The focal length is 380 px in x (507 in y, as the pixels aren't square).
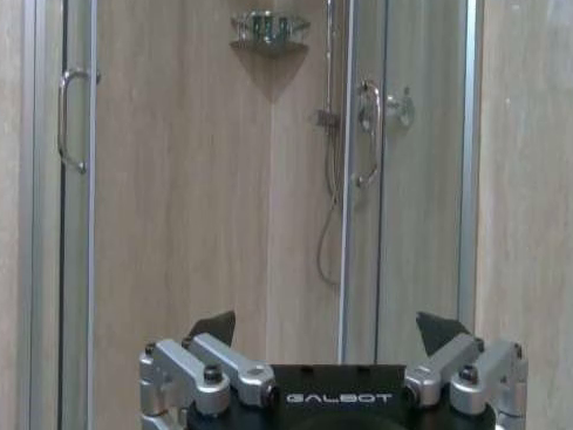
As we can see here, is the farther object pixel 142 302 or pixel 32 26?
pixel 142 302

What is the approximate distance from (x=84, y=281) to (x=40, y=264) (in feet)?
1.290

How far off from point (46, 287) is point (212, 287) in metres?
0.527

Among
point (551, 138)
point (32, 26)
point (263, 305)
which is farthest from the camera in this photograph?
point (263, 305)

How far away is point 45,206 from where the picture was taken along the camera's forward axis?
105.7cm

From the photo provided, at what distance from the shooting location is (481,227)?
3.087ft

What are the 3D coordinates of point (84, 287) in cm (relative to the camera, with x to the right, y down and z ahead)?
(-38.7, 10.5, 76.0)

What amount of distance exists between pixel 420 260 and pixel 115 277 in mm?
915

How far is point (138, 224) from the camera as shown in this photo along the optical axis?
1.251 metres

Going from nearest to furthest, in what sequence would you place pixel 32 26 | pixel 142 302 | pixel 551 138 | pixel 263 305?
1. pixel 551 138
2. pixel 32 26
3. pixel 142 302
4. pixel 263 305

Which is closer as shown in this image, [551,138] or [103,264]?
[551,138]

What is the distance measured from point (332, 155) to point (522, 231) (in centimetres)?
61.2

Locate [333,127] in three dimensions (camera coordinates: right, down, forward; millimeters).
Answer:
(161, -223, 1278)

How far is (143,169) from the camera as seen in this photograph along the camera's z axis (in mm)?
1257

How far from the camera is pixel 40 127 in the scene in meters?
1.040

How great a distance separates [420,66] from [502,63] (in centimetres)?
22.1

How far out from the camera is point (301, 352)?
1.378 m

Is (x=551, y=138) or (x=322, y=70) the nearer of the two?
(x=551, y=138)

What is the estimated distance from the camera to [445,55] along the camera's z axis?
0.991 meters

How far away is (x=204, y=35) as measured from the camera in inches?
54.00

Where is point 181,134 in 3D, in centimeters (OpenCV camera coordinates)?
(-36.1, -21.0, 133.6)

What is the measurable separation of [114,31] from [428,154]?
0.977 metres

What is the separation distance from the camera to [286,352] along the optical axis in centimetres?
144.2
